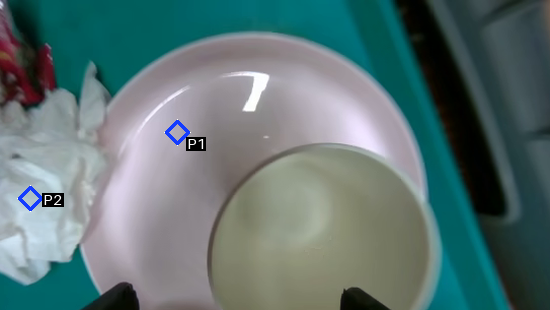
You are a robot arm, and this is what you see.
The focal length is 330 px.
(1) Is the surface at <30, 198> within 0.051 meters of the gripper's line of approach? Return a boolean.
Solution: false
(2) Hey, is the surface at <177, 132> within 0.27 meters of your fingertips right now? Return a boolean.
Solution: true
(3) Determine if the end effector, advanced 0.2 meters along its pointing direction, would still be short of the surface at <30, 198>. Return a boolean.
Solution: false
